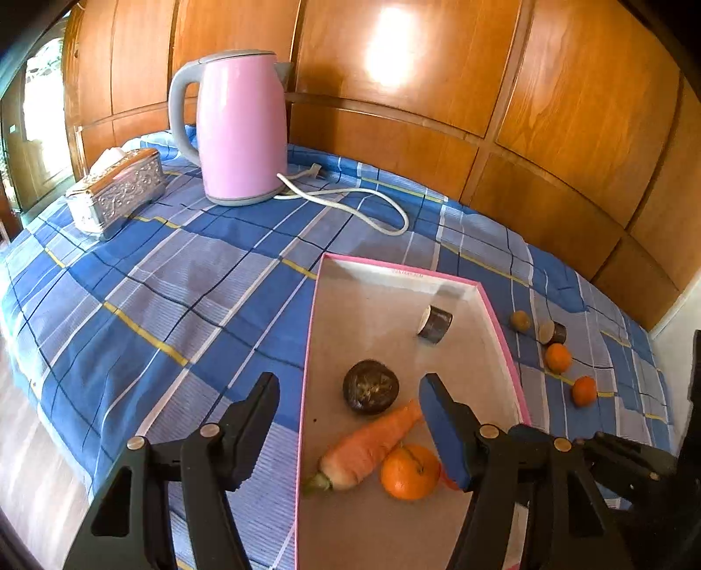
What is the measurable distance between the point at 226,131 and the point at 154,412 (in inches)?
13.60

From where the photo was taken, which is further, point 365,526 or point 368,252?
point 368,252

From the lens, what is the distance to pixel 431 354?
0.244 m

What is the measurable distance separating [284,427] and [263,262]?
181 mm

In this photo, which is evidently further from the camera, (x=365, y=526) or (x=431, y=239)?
(x=431, y=239)

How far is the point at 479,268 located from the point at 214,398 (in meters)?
0.373

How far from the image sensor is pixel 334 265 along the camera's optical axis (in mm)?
274

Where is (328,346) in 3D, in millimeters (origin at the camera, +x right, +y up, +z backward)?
(-17, -35, -229)

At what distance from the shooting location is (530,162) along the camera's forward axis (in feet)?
1.171

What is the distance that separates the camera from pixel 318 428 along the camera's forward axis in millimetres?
180

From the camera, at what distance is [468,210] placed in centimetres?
46.2

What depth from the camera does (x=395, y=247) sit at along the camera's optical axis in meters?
0.348

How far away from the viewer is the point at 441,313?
0.789ft

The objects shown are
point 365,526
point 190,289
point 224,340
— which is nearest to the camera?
point 365,526

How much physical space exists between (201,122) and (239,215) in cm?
16.1

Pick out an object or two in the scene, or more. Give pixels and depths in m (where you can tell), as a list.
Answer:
- carrot (368, 443): 0.153 m
- pink kettle (241, 127): 0.287 m
- dark cut cylinder (434, 325): 0.237 m
- white cord (350, 210)
- dark round fruit (370, 386): 0.186 m
- silver tissue box (118, 189)

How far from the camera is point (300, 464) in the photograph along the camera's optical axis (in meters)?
0.138

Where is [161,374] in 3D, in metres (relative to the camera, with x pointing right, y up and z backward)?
(-0.155, -0.057, -0.180)
